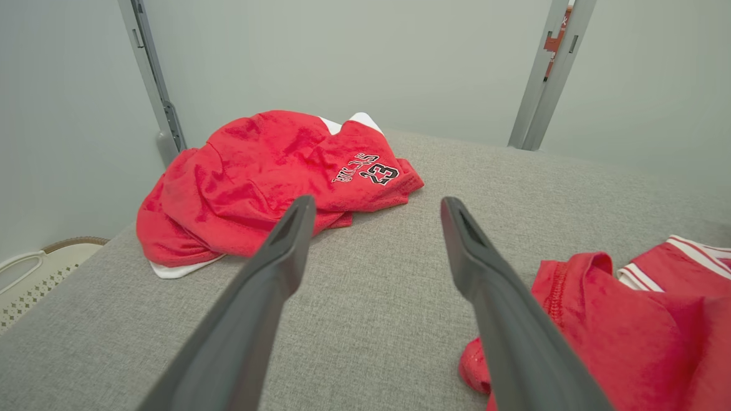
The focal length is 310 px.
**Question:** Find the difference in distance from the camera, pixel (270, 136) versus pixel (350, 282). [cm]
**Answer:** 13.2 centimeters

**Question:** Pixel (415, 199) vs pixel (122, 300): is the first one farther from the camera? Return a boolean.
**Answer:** true

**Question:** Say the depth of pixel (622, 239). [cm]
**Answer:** 26.8 centimeters

